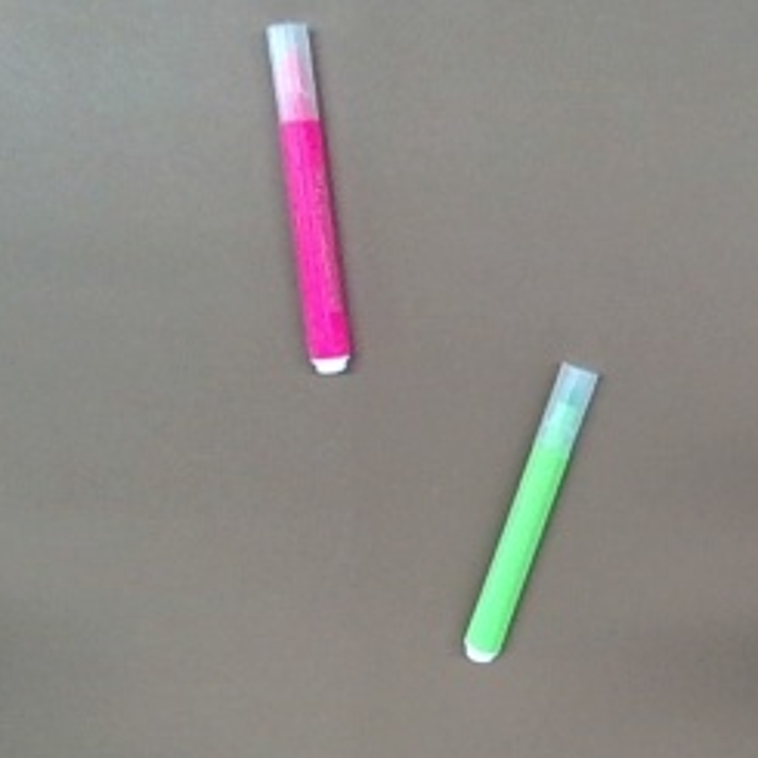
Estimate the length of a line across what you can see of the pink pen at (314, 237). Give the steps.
True span: about 13.1 cm
Edges: (286, 26), (333, 373)
Apparent span = sqrt((333 - 286)^2 + (373 - 26)^2) = 350 px
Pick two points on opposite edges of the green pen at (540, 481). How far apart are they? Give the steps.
True span: about 13.1 cm
Edges: (476, 661), (581, 370)
Apparent span = sqrt((581 - 476)^2 + (661 - 370)^2) = 309 px
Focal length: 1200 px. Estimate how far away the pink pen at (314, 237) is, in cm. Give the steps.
Distance from the camera = focal length * true span / apparent span = 1200 * 13.1 / 350 = 44.9 cm
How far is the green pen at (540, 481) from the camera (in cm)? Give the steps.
Distance from the camera = focal length * true span / apparent span = 1200 * 13.1 / 309 = 50.9 cm
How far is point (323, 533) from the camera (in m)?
0.505
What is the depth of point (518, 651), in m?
0.518
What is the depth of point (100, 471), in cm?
49.8
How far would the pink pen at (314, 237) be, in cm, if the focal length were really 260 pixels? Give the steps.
Distance from the camera = focal length * true span / apparent span = 260 * 13.1 / 350 = 9.7 cm
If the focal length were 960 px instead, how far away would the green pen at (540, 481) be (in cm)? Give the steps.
Distance from the camera = focal length * true span / apparent span = 960 * 13.1 / 309 = 40.7 cm
